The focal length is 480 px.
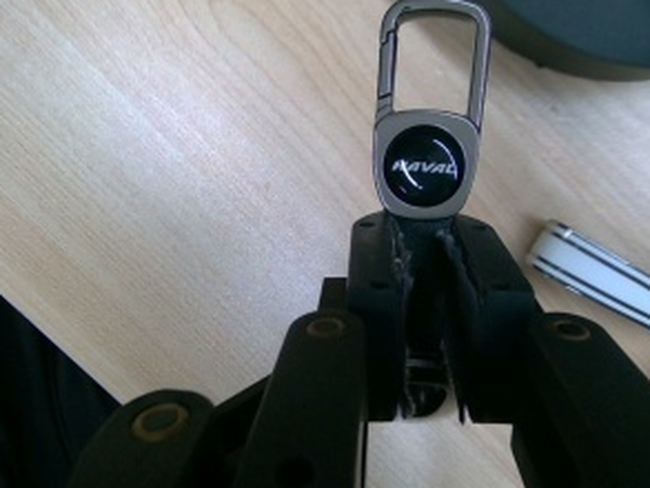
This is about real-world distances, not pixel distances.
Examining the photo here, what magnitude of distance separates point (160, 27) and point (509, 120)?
12.5 centimetres

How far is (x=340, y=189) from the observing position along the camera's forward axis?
0.568 feet

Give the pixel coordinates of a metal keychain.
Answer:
[427, 138]

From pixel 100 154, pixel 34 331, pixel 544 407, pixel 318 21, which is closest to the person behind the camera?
pixel 544 407

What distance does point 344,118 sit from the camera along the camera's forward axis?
16.8 cm

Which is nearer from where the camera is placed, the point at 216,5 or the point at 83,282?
the point at 216,5

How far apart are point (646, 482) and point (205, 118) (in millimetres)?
165

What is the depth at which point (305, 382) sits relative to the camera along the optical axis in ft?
0.205

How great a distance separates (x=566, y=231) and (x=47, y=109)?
186 mm

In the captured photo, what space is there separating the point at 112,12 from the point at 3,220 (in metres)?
0.088

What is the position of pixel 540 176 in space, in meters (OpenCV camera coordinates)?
(0.076, -0.024, 0.162)

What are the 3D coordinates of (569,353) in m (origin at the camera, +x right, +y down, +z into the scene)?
(0.034, 0.015, 0.063)

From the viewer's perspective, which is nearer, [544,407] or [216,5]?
[544,407]

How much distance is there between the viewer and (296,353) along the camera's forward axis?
0.068 meters

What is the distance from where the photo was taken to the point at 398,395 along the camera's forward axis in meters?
0.080

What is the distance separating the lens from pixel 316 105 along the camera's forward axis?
169 mm

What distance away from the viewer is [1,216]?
0.195m

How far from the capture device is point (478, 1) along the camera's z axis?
0.136 metres
